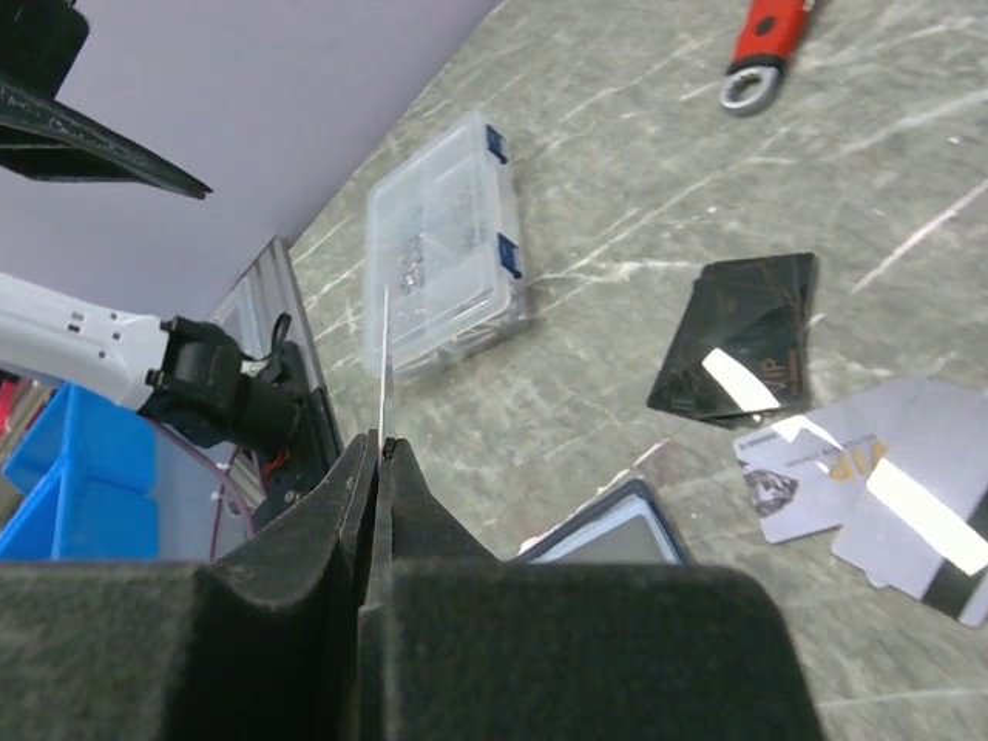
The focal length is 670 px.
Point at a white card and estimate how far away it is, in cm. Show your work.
Pixel: (806, 459)
Opposite edges: (827, 407), (858, 496)
Span in pixels = √((858 − 827)² + (496 − 407)²) = 94 px
Actual span ≈ 4.3 cm
Distance from the camera = focal length × actual span ÷ span in pixels = 670 × 4.3 ÷ 94 = 30.6 cm
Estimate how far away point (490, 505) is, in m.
0.43
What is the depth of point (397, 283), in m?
0.53
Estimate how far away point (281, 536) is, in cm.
8.9
